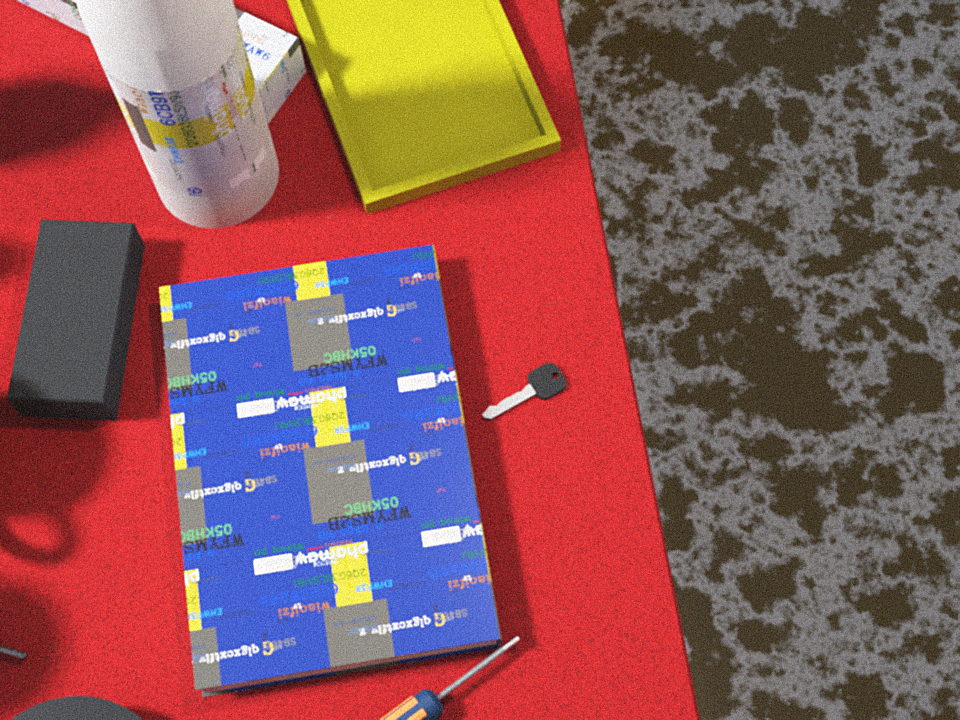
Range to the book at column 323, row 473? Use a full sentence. The z-distance from the camera to the book at column 323, row 473 is 84.4 centimeters.
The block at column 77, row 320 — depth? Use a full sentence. The distance from the camera to the block at column 77, row 320 is 87.4 centimeters.
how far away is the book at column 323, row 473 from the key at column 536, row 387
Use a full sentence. The 3D distance between the key at column 536, row 387 and the book at column 323, row 473 comes to 13.3 centimeters.
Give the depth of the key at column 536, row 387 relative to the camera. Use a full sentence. The key at column 536, row 387 is at a depth of 88.0 centimeters.
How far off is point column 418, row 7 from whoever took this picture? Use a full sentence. The estimated depth of point column 418, row 7 from the camera is 98.8 centimeters.
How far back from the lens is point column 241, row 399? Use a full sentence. As far as I can tell, point column 241, row 399 is 86.3 centimeters from the camera.
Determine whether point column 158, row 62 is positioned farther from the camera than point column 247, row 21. No
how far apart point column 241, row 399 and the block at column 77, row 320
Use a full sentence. Going straight from point column 241, row 399 to the block at column 77, row 320 covers 10.7 centimeters.
